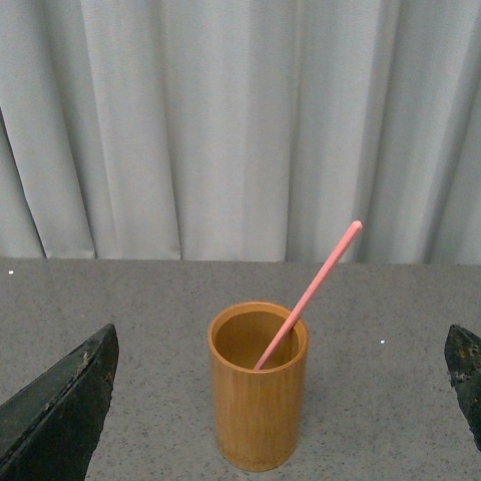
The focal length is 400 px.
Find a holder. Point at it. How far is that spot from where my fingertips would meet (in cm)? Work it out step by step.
Where the fingertips would meet: pixel (272, 335), depth ≈ 10.0 cm
Holder: pixel (258, 388), depth ≈ 29.7 cm
Ahead = object depth - fingertip depth = 29.7 - 10.0 = 19.7 cm
Right of the fingertips ≈ 0.5 cm
Down from the fingertips ≈ 8.4 cm
Distance = √(ahead² + right² + down²) = √(19.7² + 0.5² + 8.4²) = 21.4 cm
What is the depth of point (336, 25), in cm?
50.3
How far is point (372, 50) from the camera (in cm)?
50.2
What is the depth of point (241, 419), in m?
0.318
